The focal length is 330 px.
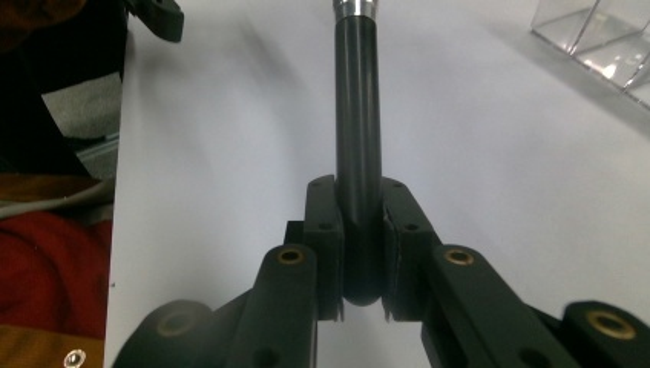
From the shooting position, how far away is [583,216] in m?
0.157

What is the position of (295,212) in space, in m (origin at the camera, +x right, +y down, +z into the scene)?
(-0.016, 0.016, 0.181)

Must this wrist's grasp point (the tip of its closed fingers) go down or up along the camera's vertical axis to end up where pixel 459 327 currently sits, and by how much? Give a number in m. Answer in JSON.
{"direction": "down", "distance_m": 0.017}

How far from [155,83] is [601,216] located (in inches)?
12.31

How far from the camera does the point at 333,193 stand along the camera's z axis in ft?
0.313

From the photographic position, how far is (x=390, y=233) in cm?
8.1

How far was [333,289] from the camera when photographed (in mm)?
76

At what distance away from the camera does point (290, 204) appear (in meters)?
0.185

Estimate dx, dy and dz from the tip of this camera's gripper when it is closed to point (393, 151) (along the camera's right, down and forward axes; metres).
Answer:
(0.032, -0.026, 0.085)

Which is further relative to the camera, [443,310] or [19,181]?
[19,181]

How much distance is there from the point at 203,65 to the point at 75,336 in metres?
0.216

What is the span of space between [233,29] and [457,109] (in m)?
0.220

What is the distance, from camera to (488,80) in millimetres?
222

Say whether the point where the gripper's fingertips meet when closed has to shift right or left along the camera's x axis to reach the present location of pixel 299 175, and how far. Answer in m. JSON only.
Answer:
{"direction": "left", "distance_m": 0.023}

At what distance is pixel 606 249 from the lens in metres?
0.147

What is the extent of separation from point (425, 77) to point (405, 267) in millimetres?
190

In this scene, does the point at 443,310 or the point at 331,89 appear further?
the point at 331,89

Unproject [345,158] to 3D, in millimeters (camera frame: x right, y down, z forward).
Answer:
(6, -7, 92)

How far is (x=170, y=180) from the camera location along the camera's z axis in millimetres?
208

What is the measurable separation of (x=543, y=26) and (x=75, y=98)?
1770 millimetres

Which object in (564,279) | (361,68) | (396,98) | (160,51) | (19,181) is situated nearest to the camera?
(361,68)

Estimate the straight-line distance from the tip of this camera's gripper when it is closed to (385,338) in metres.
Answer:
0.066

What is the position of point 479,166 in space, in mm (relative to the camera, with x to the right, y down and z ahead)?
(85, -9, 182)

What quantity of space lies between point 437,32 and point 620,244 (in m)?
0.191

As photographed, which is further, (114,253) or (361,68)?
(114,253)

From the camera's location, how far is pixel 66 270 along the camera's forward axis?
23.8cm

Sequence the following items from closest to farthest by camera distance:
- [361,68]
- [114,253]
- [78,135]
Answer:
[361,68] < [114,253] < [78,135]
